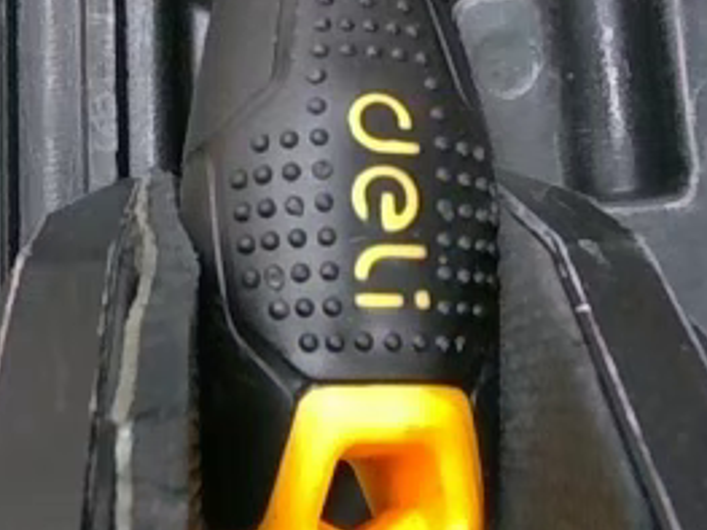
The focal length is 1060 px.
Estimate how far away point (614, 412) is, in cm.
6.4
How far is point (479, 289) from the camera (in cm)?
8.3
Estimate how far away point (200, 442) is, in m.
0.080
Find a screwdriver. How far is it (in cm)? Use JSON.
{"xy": [340, 213], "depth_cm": 8.1}
